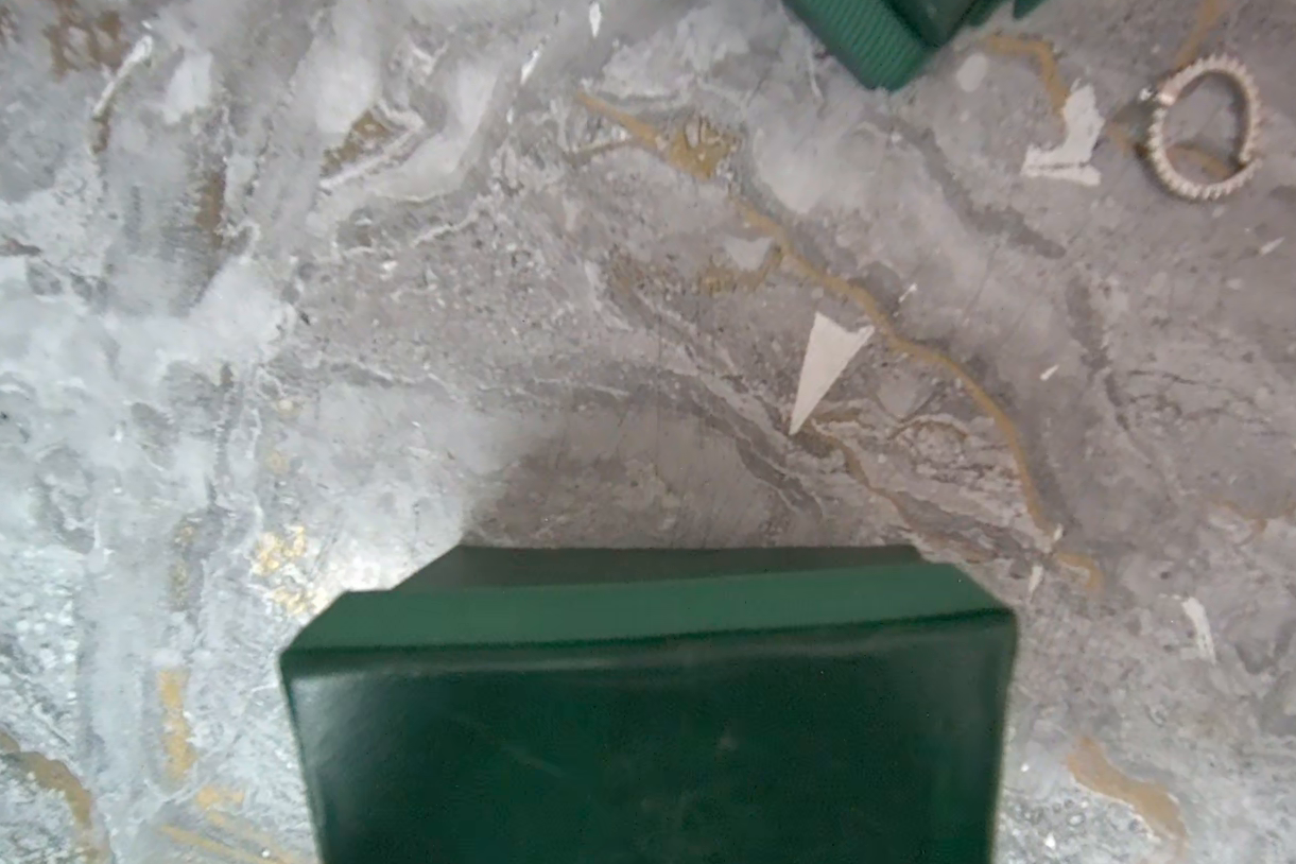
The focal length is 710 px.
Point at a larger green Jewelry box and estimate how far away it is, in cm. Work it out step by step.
Pixel: (653, 764)
Endpoints: (320, 853), (989, 853)
Span in the image = 989 - 320 = 669 px
Actual span ≈ 7.9 cm
Distance from the camera = focal length · actual span / span in the image = 710 · 7.9 / 669 = 8.4 cm
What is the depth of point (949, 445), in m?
0.124
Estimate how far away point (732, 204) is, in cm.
11.6
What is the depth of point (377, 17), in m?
0.111
